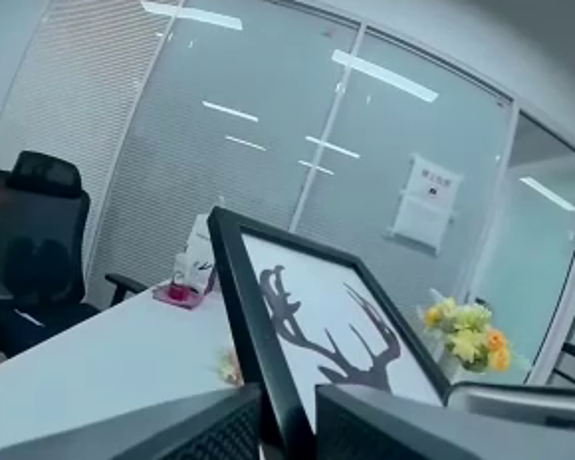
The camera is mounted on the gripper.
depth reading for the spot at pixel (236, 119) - 1.6 m
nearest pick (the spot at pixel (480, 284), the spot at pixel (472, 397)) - the spot at pixel (472, 397)
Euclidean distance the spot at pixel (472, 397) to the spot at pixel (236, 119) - 1.6 m
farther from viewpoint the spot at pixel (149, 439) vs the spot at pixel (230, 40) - the spot at pixel (230, 40)
